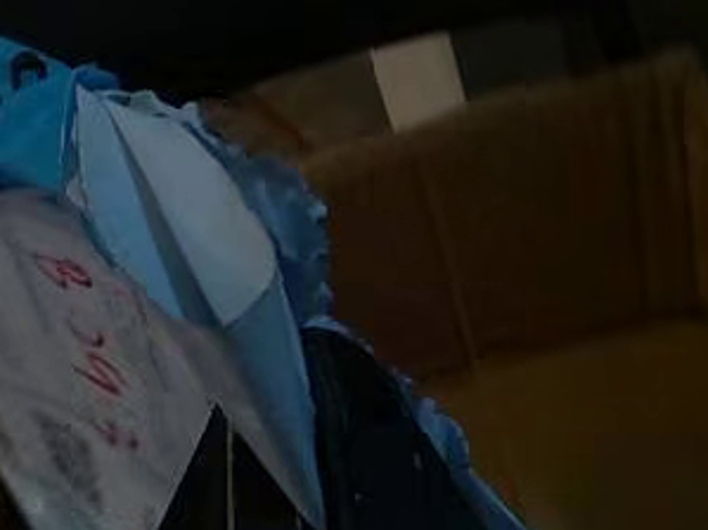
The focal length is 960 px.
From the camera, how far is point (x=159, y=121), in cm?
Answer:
7.9 cm
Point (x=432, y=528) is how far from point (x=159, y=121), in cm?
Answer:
3.9 cm
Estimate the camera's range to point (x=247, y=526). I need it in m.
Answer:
0.075 m
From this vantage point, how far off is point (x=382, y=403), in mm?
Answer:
84 mm
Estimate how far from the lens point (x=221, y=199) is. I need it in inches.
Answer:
3.0 in
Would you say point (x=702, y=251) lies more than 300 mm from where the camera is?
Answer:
yes
